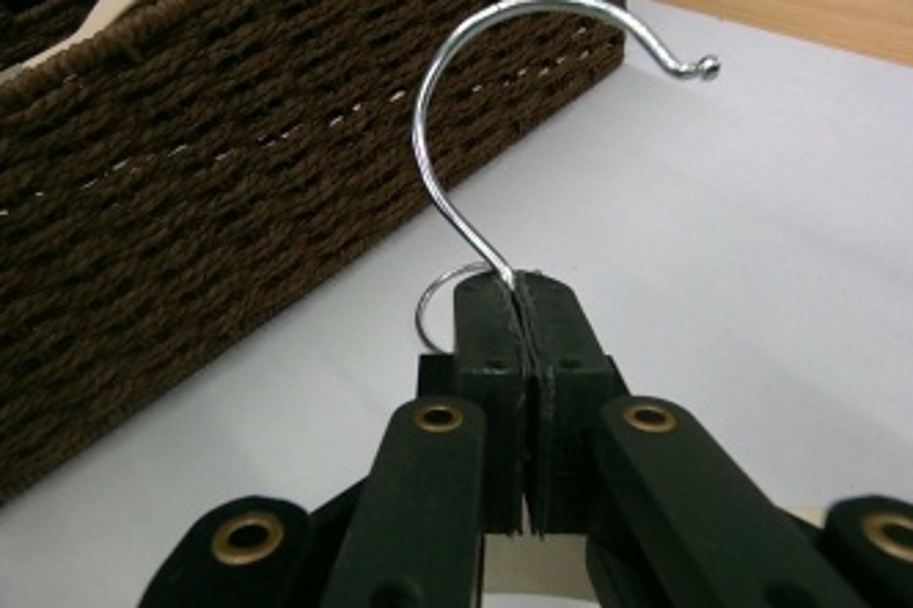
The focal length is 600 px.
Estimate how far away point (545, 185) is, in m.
0.270
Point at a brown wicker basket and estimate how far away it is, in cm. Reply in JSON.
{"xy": [122, 207], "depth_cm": 18.7}
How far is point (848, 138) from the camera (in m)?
0.250
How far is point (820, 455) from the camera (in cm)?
17.4
